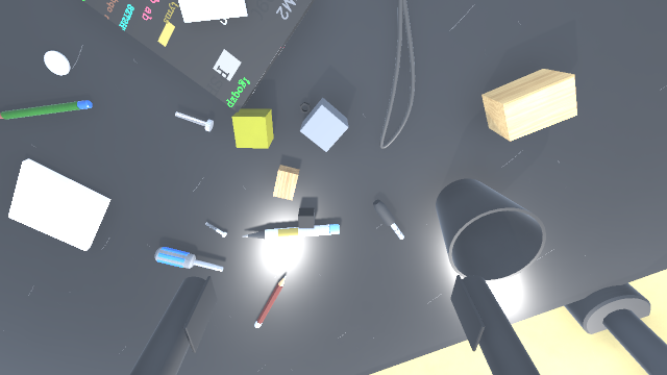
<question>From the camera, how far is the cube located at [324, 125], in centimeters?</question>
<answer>~27.9 cm</answer>
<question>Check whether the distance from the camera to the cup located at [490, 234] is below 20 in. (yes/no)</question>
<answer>yes</answer>
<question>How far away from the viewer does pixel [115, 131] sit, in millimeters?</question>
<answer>~315 mm</answer>
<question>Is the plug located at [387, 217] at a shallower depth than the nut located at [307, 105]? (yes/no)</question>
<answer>no</answer>
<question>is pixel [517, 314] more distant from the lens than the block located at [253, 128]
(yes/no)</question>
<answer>yes</answer>
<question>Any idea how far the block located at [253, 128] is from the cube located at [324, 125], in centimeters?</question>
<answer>~6.7 cm</answer>
